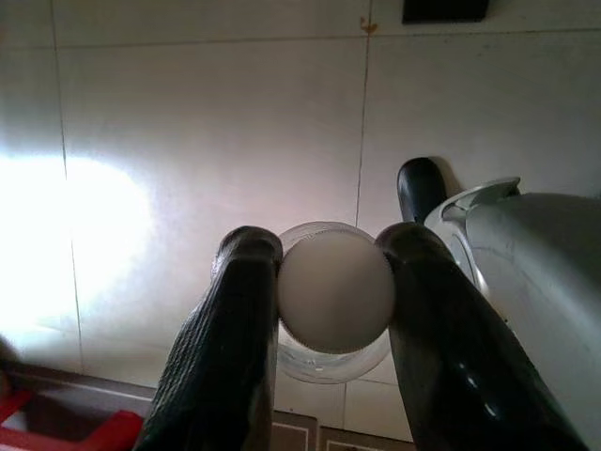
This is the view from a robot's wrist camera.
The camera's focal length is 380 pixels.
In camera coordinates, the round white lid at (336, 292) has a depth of 8.1 centimetres.
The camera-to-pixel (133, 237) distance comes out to 75.2 centimetres.
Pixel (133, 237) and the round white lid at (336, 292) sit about 75.3 centimetres from each other.
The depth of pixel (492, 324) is 6.5 centimetres.
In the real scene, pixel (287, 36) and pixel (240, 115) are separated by 14.4 centimetres, point to point.
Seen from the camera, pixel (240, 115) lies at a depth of 64.2 centimetres.
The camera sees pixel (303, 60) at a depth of 60.0 centimetres.
